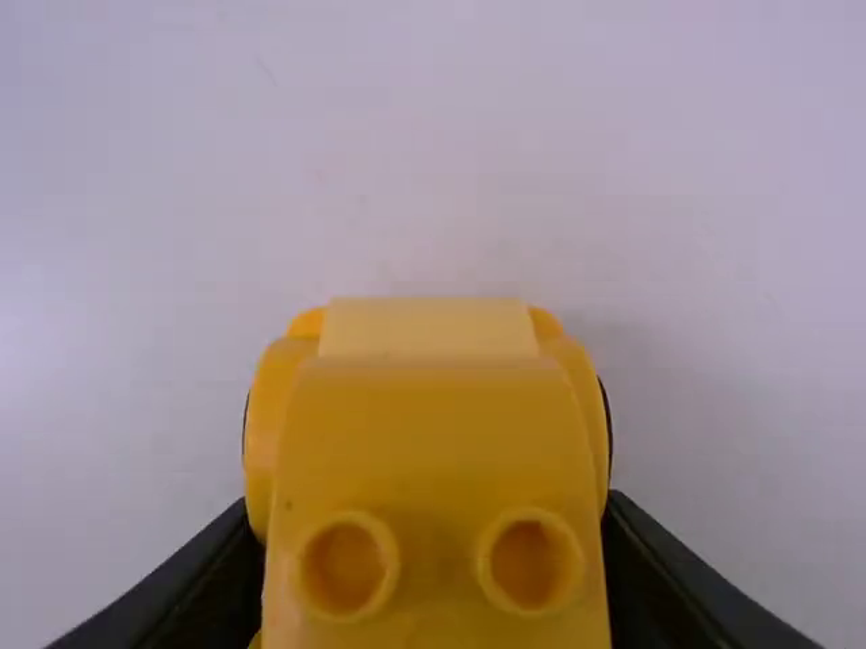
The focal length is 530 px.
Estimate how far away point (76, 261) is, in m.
0.122
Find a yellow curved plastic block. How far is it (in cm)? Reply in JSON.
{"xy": [425, 456], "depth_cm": 6.8}
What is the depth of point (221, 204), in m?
0.121
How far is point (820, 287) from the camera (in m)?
0.110
